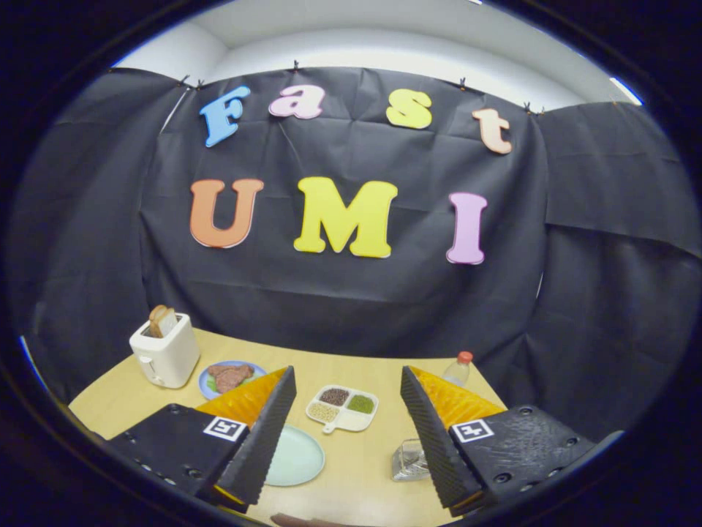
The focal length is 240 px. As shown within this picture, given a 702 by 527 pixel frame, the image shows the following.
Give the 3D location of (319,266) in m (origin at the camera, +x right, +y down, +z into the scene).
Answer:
(-0.112, 0.013, 0.845)

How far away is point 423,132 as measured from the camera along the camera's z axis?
2.619 ft

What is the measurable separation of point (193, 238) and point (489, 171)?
1.259 metres

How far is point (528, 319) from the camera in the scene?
0.781 meters

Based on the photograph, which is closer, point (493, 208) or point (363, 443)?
point (363, 443)

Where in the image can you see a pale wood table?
(366, 476)

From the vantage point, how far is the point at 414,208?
0.833 metres

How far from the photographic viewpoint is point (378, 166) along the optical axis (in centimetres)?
81.5

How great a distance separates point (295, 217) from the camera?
825mm

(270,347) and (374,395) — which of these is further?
(270,347)

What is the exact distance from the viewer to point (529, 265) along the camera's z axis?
77.9cm

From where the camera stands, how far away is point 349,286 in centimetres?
84.8

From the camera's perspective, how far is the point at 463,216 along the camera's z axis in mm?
820

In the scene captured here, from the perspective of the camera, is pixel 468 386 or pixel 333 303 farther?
pixel 333 303

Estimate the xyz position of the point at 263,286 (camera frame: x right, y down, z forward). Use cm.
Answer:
(-32.7, 9.7, 83.7)

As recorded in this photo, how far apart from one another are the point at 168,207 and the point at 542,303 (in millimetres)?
1640

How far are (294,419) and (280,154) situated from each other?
3.218ft

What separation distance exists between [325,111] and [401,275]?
32.65 inches
